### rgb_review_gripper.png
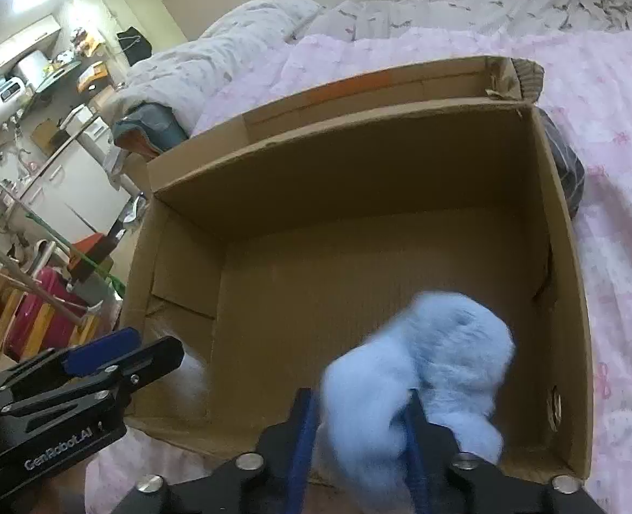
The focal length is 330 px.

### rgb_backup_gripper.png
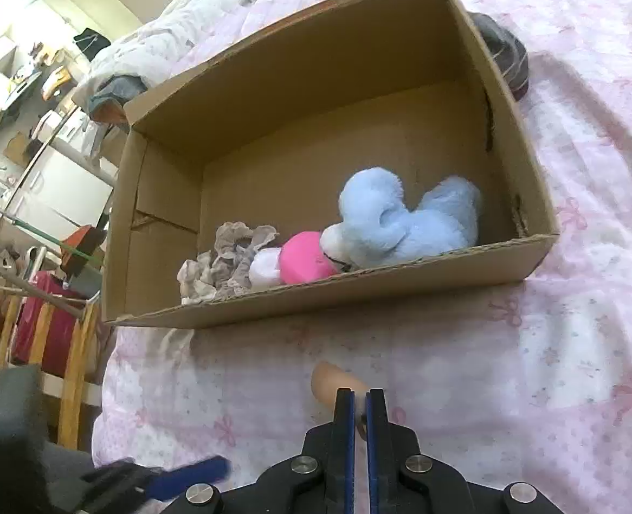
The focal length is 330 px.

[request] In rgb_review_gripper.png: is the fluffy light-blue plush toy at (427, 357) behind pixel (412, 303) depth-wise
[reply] No
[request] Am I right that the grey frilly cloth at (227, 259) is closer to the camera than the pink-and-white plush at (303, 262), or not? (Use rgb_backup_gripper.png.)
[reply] No
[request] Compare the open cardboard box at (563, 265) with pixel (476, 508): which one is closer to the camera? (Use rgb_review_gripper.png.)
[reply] Pixel (476, 508)
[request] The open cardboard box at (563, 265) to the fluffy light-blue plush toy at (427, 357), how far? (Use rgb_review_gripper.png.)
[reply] 7.4 centimetres
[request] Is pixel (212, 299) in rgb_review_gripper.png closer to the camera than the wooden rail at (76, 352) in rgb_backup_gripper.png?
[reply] Yes
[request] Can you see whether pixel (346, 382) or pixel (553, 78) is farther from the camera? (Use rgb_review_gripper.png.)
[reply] Pixel (553, 78)
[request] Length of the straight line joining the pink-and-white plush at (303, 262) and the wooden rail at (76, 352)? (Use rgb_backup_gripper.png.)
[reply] 155.7 centimetres
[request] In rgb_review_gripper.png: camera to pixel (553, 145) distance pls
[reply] 19.7 centimetres
